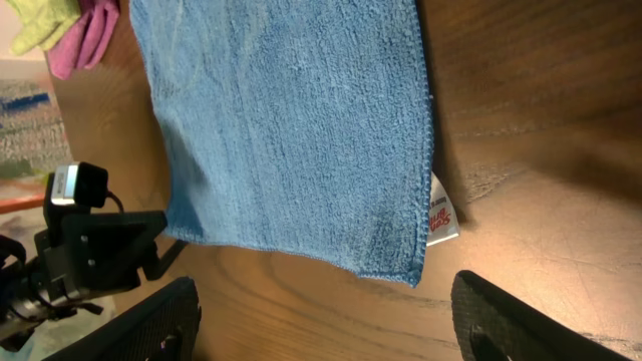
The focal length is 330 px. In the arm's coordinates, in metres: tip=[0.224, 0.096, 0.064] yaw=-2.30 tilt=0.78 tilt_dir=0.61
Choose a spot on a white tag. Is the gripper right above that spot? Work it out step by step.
White tag: pixel (444, 225)
Going straight down, the gripper lands at: (431, 227)
Offset right in the image: about 0.004 m
Offset up in the image: about 0.001 m
Image right, in the arm's axes = (cos(yaw), sin(yaw)) = (cos(-2.30), sin(-2.30)) = (-0.666, -0.746)
Image up, in the arm's axes = (-sin(yaw), cos(yaw)) = (0.746, -0.666)
Move = offset right * image right + offset up * image up = 0.004 * (-0.666, -0.746) + 0.001 * (0.746, -0.666) = (-0.002, -0.004) m
New position = tip + move = (0.224, 0.096) + (-0.002, -0.004) = (0.222, 0.092) m
Distance to move = sqrt((-0.002)^2 + (-0.004)^2) = 0.004 m
Lined up (within 0.02 m)? 0.004 < 0.02, so yes
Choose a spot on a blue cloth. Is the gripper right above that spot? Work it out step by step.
Blue cloth: pixel (288, 79)
Going straight down, the gripper lands at: (431, 227)
Offset right in the image: about -0.099 m
Offset up in the image: about 0.064 m
Image right, in the arm's axes = (cos(yaw), sin(yaw)) = (cos(-2.30), sin(-2.30)) = (-0.666, -0.746)
Image up, in the arm's axes = (-sin(yaw), cos(yaw)) = (0.746, -0.666)
Move = offset right * image right + offset up * image up = -0.099 * (-0.666, -0.746) + 0.064 * (0.746, -0.666) = (0.114, 0.031) m
New position = tip + move = (0.224, 0.096) + (0.114, 0.031) = (0.338, 0.127) m
Distance to move = sqrt(0.114^2 + 0.031^2) = 0.118 m
Lined up (within 0.02 m)? 0.118 >= 0.02, so no
